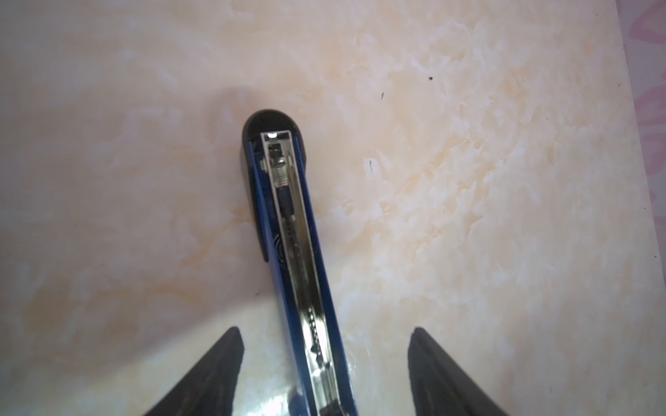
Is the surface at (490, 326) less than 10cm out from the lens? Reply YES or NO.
NO
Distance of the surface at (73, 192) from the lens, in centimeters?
9.4cm
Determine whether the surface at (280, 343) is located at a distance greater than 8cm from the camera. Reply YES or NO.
YES
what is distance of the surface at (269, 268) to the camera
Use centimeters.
12.6cm
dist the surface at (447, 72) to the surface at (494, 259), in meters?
0.151m
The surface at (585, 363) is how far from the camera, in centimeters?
25.7cm
